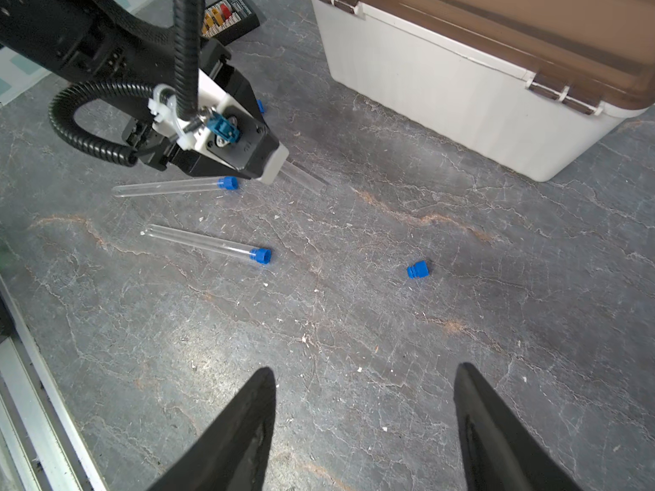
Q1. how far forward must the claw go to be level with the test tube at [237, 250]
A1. 22.8 cm

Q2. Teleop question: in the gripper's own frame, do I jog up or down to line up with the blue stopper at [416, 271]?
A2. down

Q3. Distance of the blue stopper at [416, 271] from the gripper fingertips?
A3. 22.3 cm

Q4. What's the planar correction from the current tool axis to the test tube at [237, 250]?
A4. left: 14.8 cm; down: 8.6 cm

